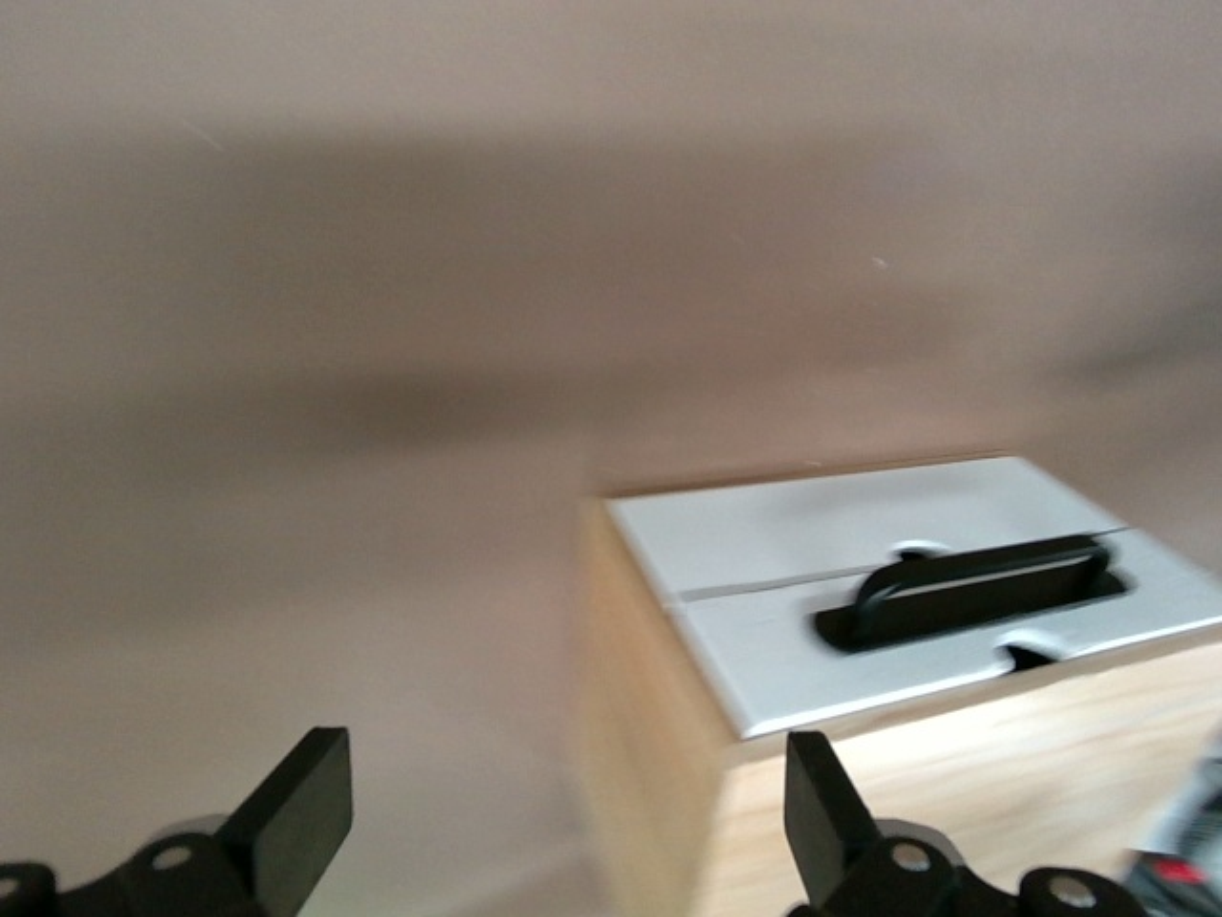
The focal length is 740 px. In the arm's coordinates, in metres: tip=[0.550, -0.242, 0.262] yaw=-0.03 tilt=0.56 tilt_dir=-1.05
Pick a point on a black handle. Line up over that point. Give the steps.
Black handle: at (909, 600)
Going straight down, the gripper lands at: (430, 327)
Error right in the picture ≈ 0.200 m
Error up in the picture ≈ -0.114 m
Picture right, in the arm's axes = (cos(yaw), sin(yaw)) = (cos(-0.03), sin(-0.03)) = (1.000, -0.030)
Picture up, in the arm's axes = (-sin(yaw), cos(yaw)) = (0.030, 1.000)
Move = error right × picture right + error up × picture up = 0.200 × (1.000, -0.030) + (-0.114) × (0.030, 1.000) = (0.197, -0.120) m
New position = tip + move = (0.550, -0.242) + (0.197, -0.120) = (0.747, -0.362) m
Length of the move = √(0.197² + (-0.120)²) = 0.231 m
Lined up to begin with (within 0.02 m)? 0.231 ≥ 0.02, so no
